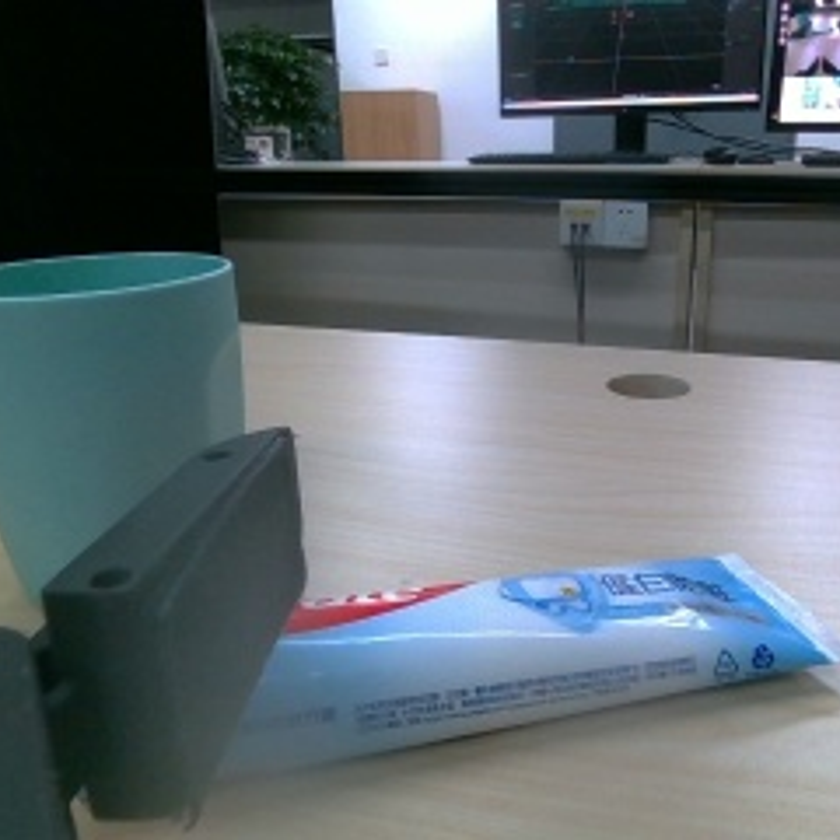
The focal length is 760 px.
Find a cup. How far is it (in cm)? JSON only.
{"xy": [85, 358], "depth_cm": 20.1}
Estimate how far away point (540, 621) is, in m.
0.19
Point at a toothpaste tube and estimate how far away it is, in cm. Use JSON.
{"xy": [414, 666], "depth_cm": 17.4}
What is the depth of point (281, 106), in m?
2.34
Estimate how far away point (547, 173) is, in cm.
119.4
